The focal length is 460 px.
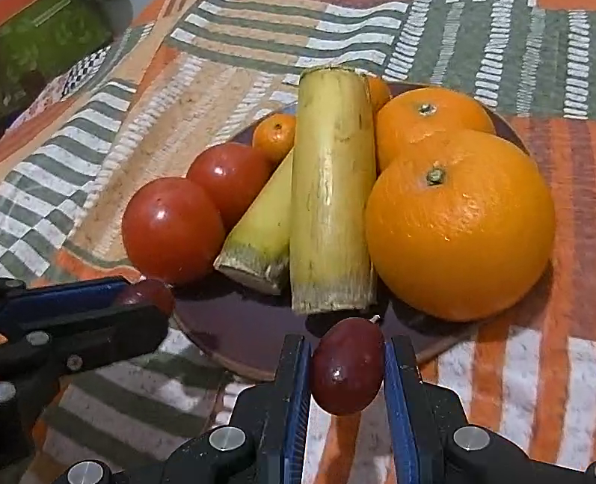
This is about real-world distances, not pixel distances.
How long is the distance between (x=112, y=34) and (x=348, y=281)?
171.1 cm

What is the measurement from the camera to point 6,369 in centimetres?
10.0

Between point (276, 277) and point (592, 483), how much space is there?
150mm

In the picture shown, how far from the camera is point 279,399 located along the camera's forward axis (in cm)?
9.2

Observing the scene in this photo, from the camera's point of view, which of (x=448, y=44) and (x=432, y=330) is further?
(x=448, y=44)

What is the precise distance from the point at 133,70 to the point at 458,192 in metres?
0.38

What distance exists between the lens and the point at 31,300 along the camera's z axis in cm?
14.2

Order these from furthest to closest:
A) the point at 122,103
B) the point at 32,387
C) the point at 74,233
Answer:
the point at 122,103, the point at 74,233, the point at 32,387

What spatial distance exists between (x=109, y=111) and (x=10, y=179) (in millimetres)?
108

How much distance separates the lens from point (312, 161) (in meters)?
0.18

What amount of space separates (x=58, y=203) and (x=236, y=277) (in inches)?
8.51

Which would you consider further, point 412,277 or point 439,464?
point 412,277

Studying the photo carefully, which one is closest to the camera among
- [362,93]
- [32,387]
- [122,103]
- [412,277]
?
[32,387]

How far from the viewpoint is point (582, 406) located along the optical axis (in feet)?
0.42

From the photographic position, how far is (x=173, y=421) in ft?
0.59

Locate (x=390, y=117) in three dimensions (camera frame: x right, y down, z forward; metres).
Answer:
(0.041, -0.056, 0.198)

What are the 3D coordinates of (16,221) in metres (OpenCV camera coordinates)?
(-0.232, -0.016, 0.328)

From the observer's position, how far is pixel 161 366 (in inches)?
8.02

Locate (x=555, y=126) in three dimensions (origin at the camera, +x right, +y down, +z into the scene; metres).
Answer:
(0.148, -0.067, 0.232)

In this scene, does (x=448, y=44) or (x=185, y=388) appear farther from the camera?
(x=448, y=44)

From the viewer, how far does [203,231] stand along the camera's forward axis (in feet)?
0.66

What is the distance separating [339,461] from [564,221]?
14.0 cm

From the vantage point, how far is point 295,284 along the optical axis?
17.6 cm
